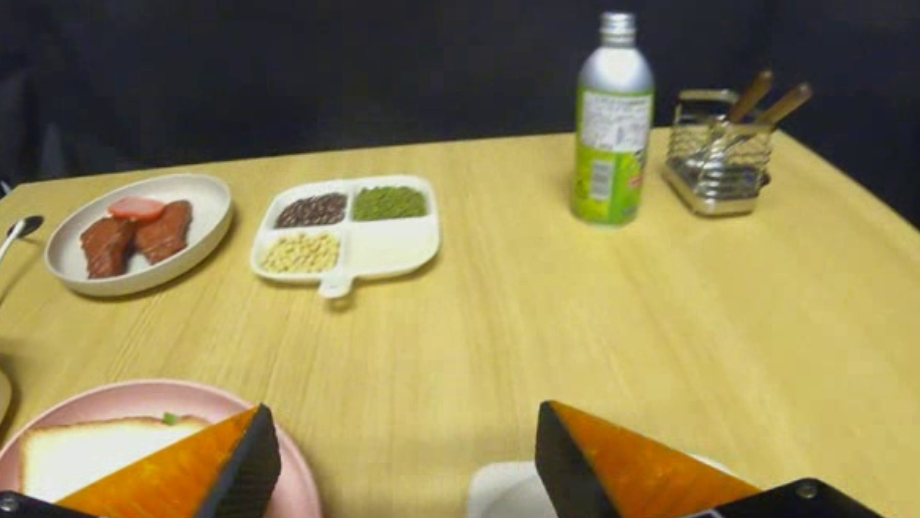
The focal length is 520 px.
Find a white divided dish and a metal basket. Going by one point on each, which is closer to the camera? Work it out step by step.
White divided dish: pixel (344, 228), depth ~ 47.6 cm
Metal basket: pixel (718, 152), depth ~ 41.4 cm
Compare the depths: 41.4 < 47.6
Closer to the camera: metal basket
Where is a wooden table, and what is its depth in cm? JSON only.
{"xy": [647, 326], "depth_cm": 33.5}
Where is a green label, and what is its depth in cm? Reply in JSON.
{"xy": [614, 123], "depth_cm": 39.4}
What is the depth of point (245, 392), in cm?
31.0
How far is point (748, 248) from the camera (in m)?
0.392
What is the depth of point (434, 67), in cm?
69.0
